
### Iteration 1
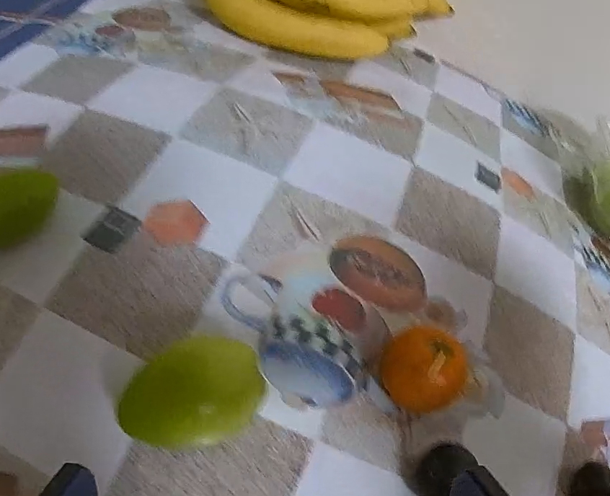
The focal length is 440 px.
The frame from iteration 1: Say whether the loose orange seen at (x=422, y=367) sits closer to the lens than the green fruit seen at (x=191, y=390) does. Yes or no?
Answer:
no
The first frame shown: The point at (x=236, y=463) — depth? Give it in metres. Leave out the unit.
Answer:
0.155

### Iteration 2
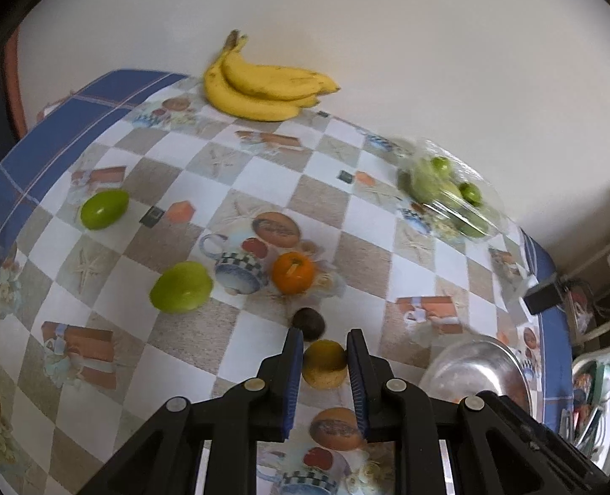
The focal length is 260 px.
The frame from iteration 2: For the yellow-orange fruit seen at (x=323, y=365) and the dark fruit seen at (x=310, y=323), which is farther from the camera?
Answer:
dark fruit
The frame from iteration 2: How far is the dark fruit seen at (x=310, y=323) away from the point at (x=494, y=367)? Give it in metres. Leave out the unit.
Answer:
0.254
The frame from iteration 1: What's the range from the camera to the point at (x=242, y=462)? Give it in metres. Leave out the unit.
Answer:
0.156
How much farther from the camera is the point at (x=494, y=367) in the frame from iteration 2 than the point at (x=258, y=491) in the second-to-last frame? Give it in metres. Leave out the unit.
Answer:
0.086
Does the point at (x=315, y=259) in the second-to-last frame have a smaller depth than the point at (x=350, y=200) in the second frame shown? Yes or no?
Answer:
yes
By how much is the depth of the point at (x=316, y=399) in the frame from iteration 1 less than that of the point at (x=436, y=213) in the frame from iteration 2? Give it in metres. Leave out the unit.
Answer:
0.181
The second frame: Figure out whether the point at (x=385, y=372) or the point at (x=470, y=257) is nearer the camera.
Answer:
point at (x=385, y=372)
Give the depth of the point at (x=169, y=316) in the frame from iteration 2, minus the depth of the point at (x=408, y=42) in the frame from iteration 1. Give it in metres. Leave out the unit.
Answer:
-0.210
